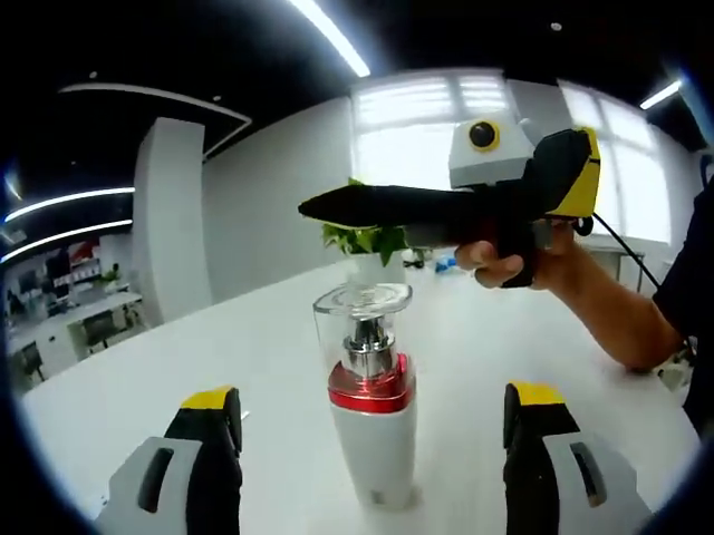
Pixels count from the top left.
Work out which of the bottle near x=374, y=418 and the plant near x=367, y=237 is closer to the camera.
The bottle.
Between point x=184, y=342 and point x=423, y=155, which is further from where the shot was taken?
Point x=423, y=155.
Tell me how far into the scene point x=291, y=261 sits, measured from the camera. Measure in meters.
~2.64 m.
Find the distance between point x=240, y=142 and the camera. Measure in meters.
~2.62 m.
